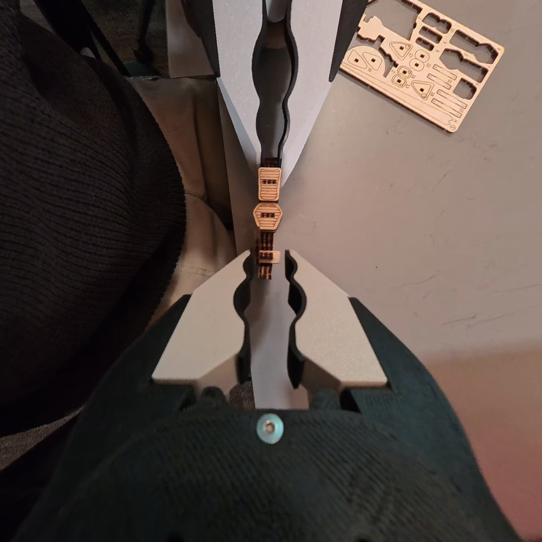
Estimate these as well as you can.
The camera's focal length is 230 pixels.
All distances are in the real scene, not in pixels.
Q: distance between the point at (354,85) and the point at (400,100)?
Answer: 0.041 metres
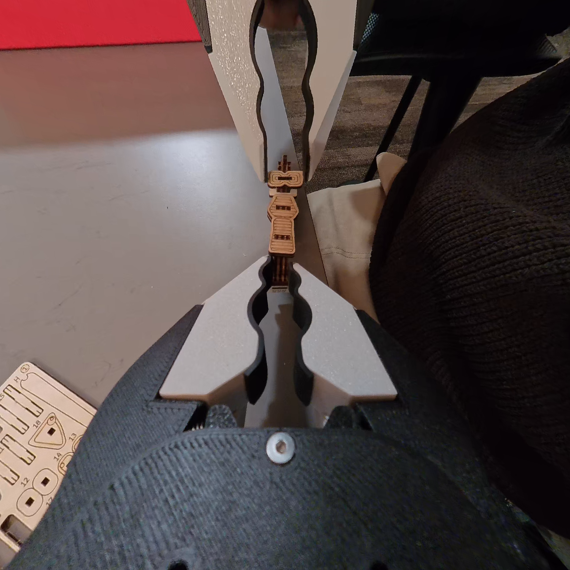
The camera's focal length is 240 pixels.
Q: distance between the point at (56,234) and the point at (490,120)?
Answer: 0.359 metres
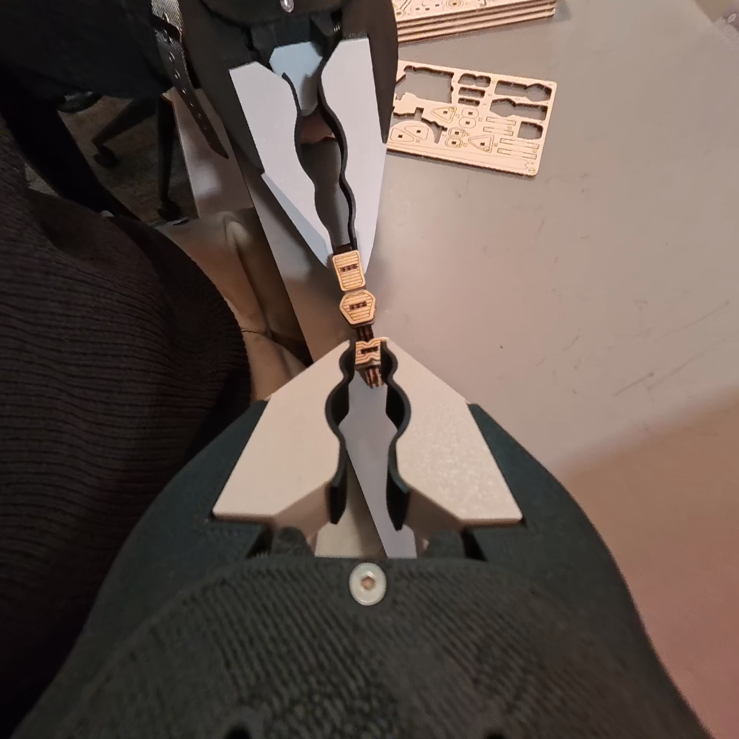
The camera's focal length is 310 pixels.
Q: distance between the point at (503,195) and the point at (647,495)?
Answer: 0.207 metres
